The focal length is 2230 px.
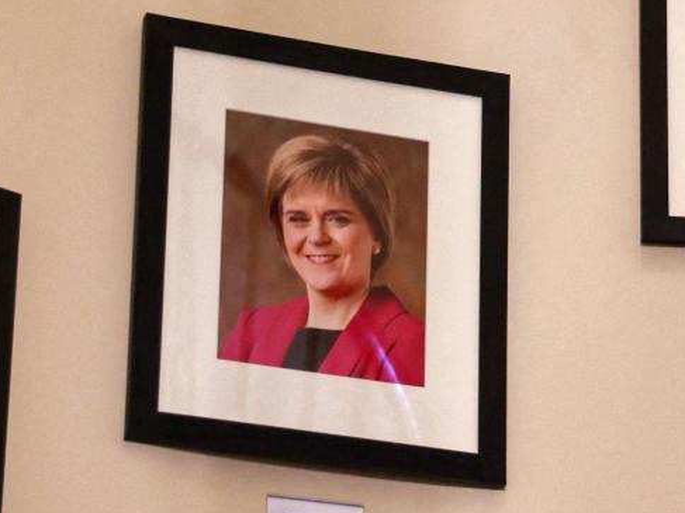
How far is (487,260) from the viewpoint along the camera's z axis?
4.96m

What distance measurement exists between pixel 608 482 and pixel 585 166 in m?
0.74

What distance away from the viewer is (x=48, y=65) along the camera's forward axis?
480 cm

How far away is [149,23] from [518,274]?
985mm

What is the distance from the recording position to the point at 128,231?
15.7ft

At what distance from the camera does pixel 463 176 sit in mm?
5024

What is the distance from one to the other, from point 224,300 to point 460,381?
0.54 meters

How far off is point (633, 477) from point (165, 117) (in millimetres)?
1284

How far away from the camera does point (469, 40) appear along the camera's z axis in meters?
5.15

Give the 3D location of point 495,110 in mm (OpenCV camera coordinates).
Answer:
(347, -331, 5066)

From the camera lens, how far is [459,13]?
5170 mm

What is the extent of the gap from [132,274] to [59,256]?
0.16m

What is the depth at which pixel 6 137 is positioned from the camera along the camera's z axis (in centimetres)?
471

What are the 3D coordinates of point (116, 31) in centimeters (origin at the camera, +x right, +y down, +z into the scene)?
(-49, -49, 491)

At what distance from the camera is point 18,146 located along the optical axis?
4.72m

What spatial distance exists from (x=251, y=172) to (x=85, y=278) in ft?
1.51

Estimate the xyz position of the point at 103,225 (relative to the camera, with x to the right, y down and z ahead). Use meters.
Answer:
(-0.51, -0.07, 4.76)

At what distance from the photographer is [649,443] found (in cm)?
488
